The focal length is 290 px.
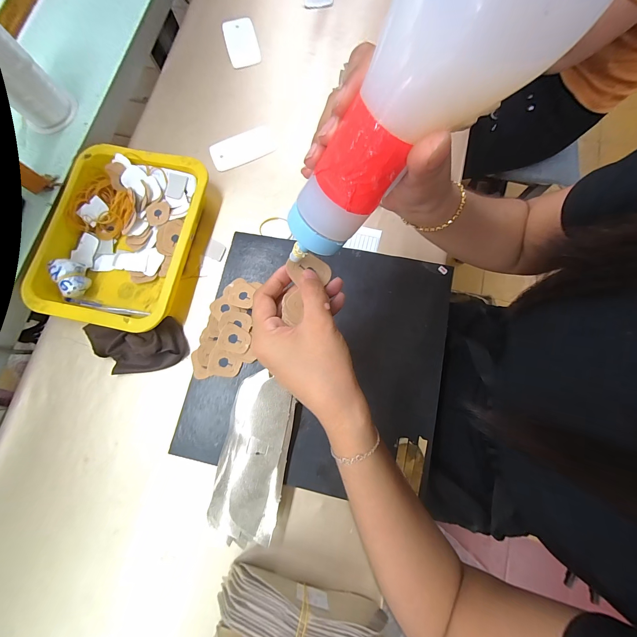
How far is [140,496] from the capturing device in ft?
1.187

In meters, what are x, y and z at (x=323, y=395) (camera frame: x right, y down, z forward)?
(0.003, 0.053, 0.199)

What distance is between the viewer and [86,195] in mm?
419

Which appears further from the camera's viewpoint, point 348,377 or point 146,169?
point 146,169

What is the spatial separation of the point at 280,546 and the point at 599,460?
32.8cm

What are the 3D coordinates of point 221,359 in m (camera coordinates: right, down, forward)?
(-0.122, 0.052, 0.364)

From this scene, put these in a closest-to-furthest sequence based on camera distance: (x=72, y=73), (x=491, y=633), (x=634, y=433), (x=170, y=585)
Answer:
(x=634, y=433) → (x=491, y=633) → (x=170, y=585) → (x=72, y=73)

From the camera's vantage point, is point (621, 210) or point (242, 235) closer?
point (621, 210)

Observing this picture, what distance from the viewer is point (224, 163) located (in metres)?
0.451

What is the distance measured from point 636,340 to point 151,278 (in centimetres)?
49.4

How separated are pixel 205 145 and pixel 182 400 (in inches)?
15.51

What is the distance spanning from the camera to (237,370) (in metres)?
0.362

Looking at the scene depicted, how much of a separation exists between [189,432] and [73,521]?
0.183 m

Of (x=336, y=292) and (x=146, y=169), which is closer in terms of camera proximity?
(x=336, y=292)

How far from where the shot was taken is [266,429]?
1.063 feet

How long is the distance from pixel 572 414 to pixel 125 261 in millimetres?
524

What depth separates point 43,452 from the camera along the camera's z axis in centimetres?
37.0

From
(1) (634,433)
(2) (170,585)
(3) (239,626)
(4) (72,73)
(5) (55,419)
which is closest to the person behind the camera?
(1) (634,433)

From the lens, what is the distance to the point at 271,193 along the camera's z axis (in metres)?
0.441

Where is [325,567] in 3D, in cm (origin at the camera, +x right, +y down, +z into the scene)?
(0.8, 29.3, 34.0)

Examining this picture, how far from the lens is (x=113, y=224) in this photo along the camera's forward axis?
16.68 inches

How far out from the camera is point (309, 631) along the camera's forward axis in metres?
0.282

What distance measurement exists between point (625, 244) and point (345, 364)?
7.52 inches
